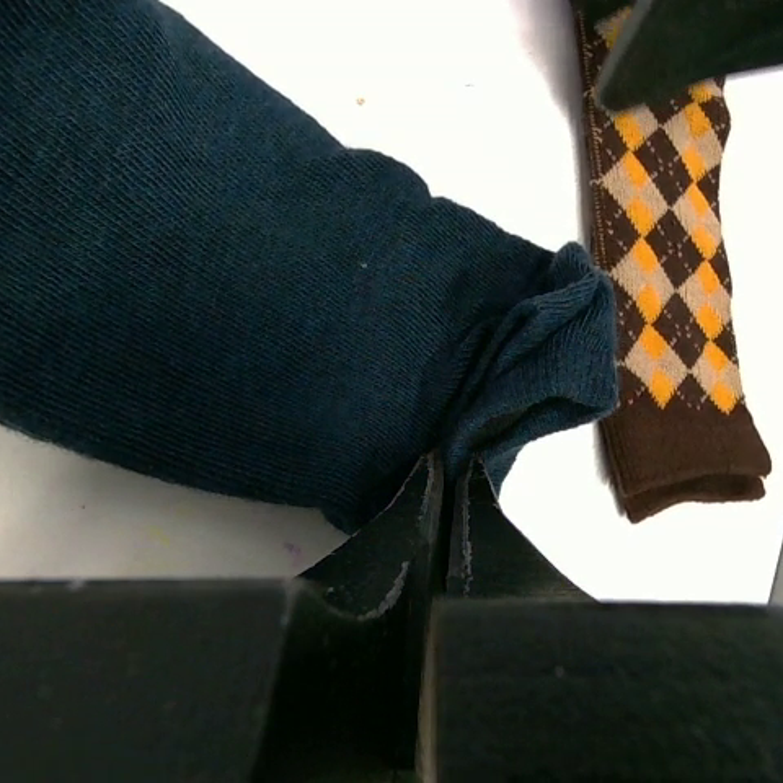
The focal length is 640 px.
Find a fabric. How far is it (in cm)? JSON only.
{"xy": [219, 300], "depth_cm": 12.0}
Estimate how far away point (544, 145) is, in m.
0.198
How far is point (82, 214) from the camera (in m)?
0.105
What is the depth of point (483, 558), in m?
0.087
